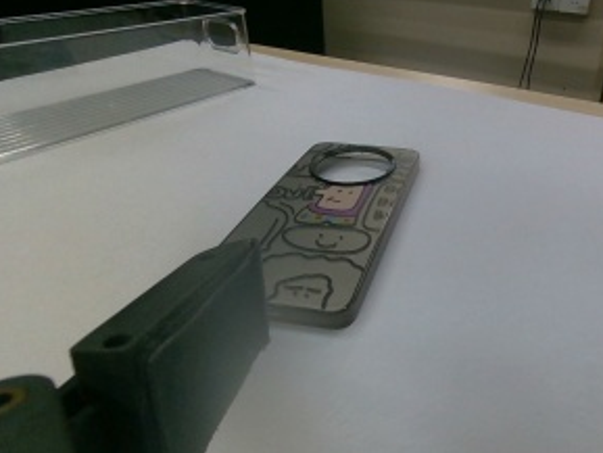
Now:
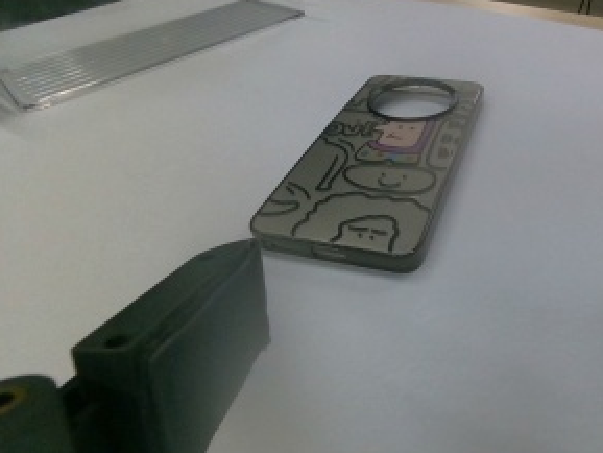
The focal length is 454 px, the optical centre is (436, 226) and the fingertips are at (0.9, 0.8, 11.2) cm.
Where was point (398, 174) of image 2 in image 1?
[335, 235]
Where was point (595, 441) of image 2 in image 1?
out of view
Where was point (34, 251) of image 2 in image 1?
out of view
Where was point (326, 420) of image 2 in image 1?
out of view
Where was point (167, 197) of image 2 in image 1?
[103, 260]
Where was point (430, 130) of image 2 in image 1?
[368, 194]
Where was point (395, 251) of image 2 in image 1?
[328, 308]
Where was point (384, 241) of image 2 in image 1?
[318, 298]
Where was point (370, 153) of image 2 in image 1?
[309, 215]
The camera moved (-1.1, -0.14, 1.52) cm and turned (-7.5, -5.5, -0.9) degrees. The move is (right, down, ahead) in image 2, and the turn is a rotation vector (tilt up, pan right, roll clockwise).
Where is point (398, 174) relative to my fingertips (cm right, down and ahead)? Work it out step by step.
In image 1: (335, 235)
Lens distortion: small
With the camera's turn undone = (335, 235) rotated by (7.5, 5.5, 0.9) degrees = (380, 174)
Parallax in x = 380 - 398 = -18 px
Pixels from centre = 380 - 436 = -56 px
Depth = (focal length × move right - pixels from centre × move ahead) / parallax = (454 × (-1.1) - (-56) × 1.52) / (-18) = (-499.4 - (-85.12)) / (-18) = -414.28 / (-18) = 23.0 cm
Right of the camera = (x - centre x) × depth / focal length = (398 - 436) × 23.0 / 454 = -1.9 cm
Down from the camera = (y - centre y) × depth / focal length = (174 - 226) × 23.0 / 454 = -2.6 cm
Offset = (right, down, depth) - fingertips = (-1.9, -2.6, 23.0) - (0.9, 0.8, 11.2) = (-2.8, -3.4, 11.8) cm
Between the fingers? no
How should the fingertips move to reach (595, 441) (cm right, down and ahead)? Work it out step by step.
In image 1: out of view, so can't triangulate
Estimated depth ≈ 13.6 cm
Right of the camera = (x - centre x) × depth / focal length = (595 - 436) × 13.6 / 454 = 4.8 cm
Down from the camera = (y - centre y) × depth / focal length = (441 - 226) × 13.6 / 454 = 6.4 cm
Offset = (right, down, depth) - fingertips = (4.8, 6.4, 13.6) - (0.9, 0.8, 11.2) = (3.9, 5.6, 2.4) cm
Between the fingers? no
